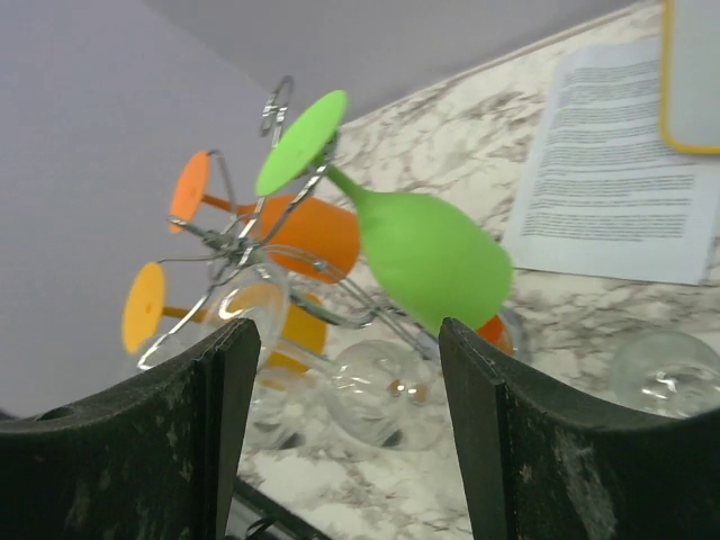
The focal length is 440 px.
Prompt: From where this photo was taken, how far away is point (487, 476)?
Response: It's 91 mm away.

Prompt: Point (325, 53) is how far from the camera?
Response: Roughly 759 mm from the viewpoint.

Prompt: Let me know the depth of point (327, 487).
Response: Roughly 588 mm.

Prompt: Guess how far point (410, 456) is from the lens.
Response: 525 mm or so.

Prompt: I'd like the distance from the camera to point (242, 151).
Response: I'd say 854 mm.

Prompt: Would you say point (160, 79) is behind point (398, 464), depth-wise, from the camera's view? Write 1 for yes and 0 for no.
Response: 1

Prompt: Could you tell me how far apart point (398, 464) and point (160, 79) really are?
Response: I get 720 mm.

